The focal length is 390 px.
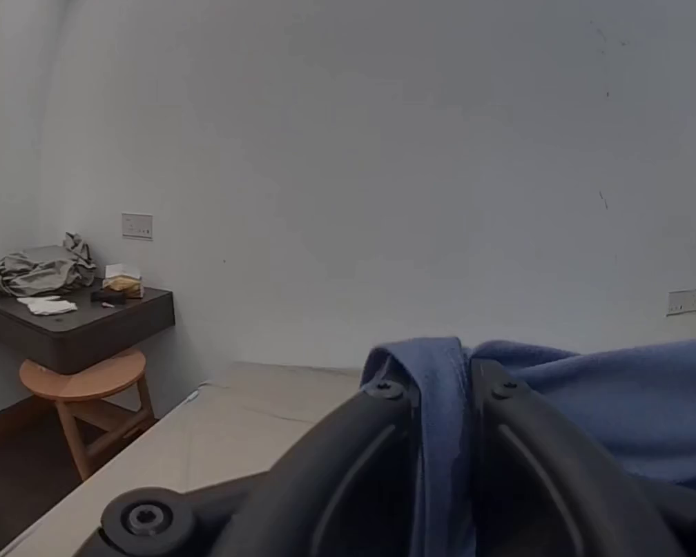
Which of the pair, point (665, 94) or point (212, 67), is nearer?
point (665, 94)

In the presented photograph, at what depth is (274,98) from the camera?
130.8cm

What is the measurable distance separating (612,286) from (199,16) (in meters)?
1.93

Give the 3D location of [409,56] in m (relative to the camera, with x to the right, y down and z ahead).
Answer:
(0.186, -0.750, 1.177)

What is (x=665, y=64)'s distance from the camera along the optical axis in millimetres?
956

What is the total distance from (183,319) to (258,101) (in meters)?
0.91

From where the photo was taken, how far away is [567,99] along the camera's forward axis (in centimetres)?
108.6

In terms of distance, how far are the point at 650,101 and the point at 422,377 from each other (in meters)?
1.53

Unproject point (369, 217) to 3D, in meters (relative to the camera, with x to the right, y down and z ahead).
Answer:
(0.072, -0.206, 1.315)

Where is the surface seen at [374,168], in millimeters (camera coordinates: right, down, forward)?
(83, -368, 1279)

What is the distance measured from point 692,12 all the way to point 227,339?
7.618 feet

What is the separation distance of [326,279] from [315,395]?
400 mm

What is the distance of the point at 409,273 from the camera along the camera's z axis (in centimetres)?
132.5

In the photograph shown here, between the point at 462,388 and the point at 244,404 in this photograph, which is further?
the point at 244,404

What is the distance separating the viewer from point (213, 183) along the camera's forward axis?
1421 mm

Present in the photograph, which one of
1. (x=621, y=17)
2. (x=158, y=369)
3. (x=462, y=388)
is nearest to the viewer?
(x=462, y=388)

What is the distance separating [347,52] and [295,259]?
2.473ft

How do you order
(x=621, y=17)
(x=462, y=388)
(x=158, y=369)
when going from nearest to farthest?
(x=462, y=388) < (x=621, y=17) < (x=158, y=369)

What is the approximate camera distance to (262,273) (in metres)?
1.44

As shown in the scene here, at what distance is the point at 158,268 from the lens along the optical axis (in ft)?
5.08

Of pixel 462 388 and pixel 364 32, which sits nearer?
pixel 462 388

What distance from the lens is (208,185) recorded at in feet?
4.68

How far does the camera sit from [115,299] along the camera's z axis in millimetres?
1329
